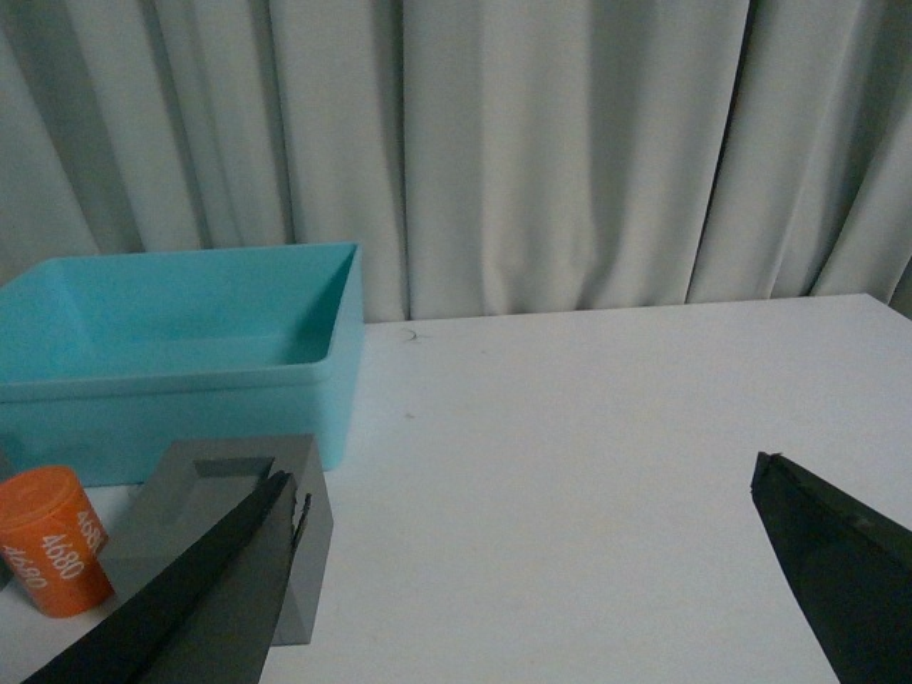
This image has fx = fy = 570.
Q: In the camera's view, would moving the gripper a little to the left bring it sideways nearer to the cylinder at <52, 539>?
A: yes
Q: When the cylinder at <52, 539> is dragged toward the photo's centre, which side of it trails, right or left?
A: left
Q: Viewed in portrait after a clockwise quarter-turn, does the square-recess cube at <175, 517> lie toward the top or bottom?
A: top
Q: Does the right side of the frame lie nearer to the square-recess cube at <175, 517> than the left side does?
A: no
